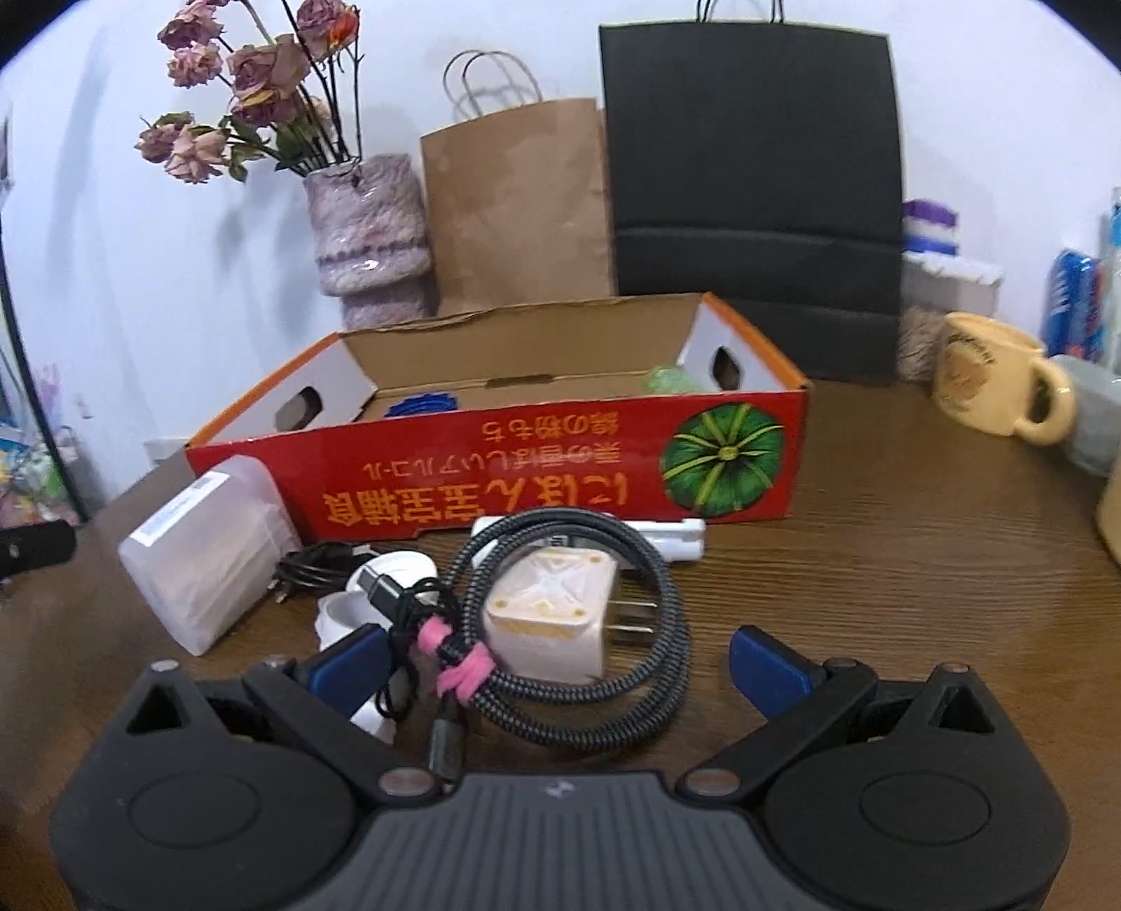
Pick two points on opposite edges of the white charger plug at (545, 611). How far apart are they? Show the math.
Physical span ≈ 4.1 cm
Opposite edges: (484, 603), (605, 620)
Apparent span = √((605 − 484)² + (620 − 603)²) = 122 px
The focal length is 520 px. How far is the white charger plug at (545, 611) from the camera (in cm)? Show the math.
Distance = focal length × physical span / apparent span = 520 × 4.1 / 122 = 17.5 cm
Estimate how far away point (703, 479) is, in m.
0.236
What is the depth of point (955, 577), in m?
0.196
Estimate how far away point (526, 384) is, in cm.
44.0
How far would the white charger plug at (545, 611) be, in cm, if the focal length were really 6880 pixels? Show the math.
Distance = focal length × physical span / apparent span = 6880 × 4.1 / 122 = 231.2 cm
